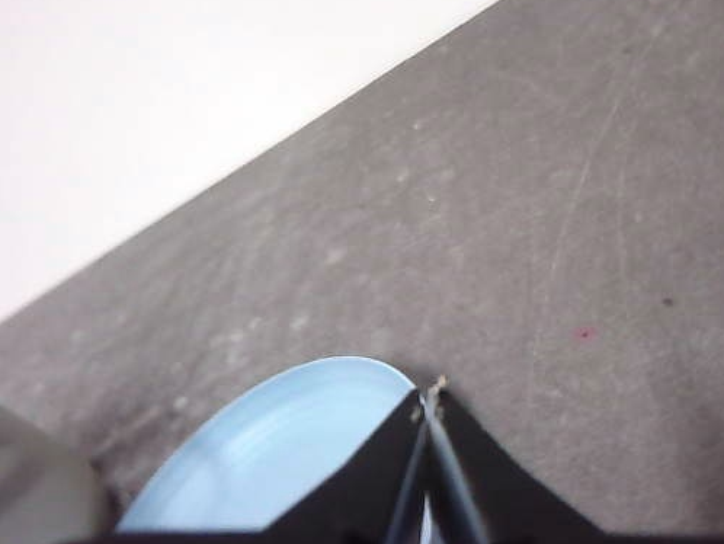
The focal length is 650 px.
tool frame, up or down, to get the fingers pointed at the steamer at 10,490 down
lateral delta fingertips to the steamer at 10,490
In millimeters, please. 192 left
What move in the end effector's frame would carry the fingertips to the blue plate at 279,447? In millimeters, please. 78 left, 135 down and 174 forward
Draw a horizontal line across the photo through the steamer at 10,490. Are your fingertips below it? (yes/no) No
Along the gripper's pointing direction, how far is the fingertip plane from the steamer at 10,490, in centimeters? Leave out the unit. 13.2
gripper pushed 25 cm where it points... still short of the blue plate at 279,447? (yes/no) No
